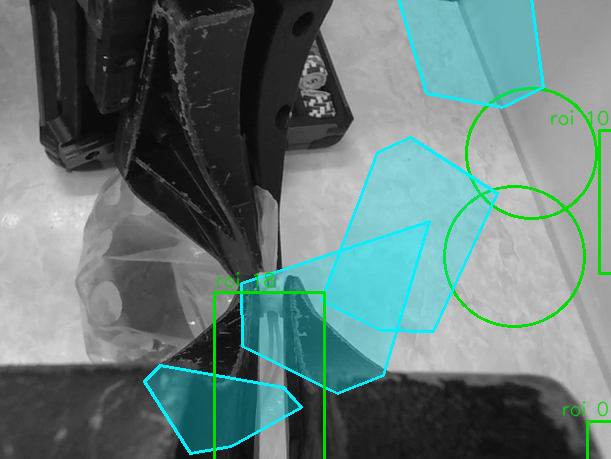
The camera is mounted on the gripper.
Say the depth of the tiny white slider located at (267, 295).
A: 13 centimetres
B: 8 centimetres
A
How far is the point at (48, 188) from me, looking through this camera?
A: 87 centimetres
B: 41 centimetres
B
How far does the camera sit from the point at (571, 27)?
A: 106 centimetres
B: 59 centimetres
B
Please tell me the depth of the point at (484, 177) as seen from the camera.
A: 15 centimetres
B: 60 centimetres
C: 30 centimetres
B
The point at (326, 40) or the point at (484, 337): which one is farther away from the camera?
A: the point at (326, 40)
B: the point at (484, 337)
A
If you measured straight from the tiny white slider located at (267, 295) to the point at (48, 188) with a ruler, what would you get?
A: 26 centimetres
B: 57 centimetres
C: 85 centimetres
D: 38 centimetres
D
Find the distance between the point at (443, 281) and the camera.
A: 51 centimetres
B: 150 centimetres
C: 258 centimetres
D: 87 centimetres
A
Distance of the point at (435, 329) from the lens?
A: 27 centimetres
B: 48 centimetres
B
